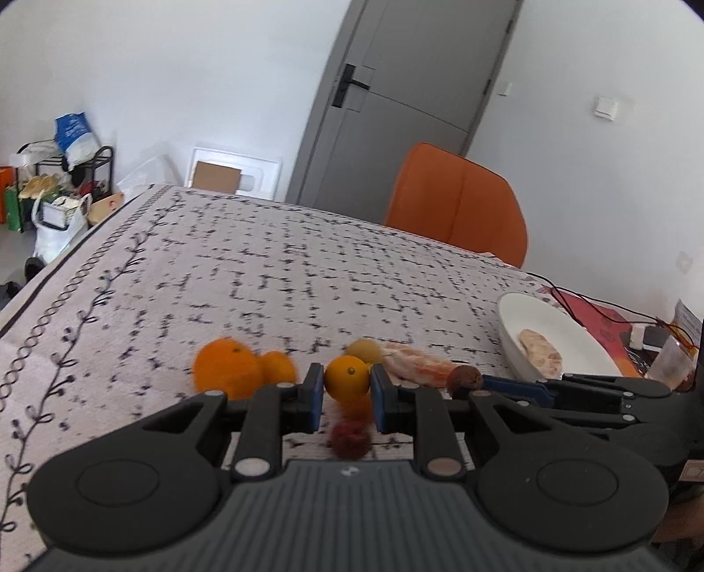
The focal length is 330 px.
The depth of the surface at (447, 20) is 3.9 feet.
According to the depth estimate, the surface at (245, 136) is 4.7 feet from the camera.
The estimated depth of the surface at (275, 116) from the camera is 4.6 feet.
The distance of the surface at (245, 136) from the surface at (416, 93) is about 2.9 feet.
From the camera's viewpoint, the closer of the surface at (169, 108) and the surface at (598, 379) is the surface at (598, 379).
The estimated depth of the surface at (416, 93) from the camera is 4.7 feet.
